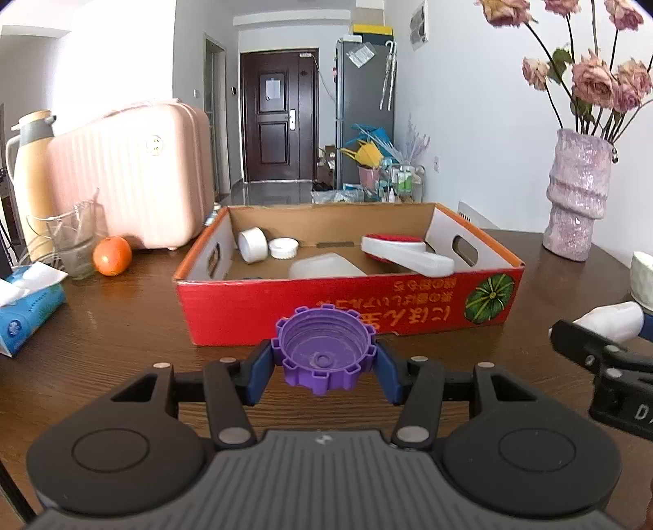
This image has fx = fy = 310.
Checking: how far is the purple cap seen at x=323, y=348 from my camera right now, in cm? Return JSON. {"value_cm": 15.2}
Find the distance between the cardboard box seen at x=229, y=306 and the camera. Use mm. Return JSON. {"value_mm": 239}
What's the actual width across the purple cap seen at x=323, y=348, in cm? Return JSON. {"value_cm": 4.8}
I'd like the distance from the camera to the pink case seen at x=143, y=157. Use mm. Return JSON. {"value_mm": 367}
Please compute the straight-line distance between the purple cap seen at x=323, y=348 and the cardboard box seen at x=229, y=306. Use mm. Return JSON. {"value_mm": 116}
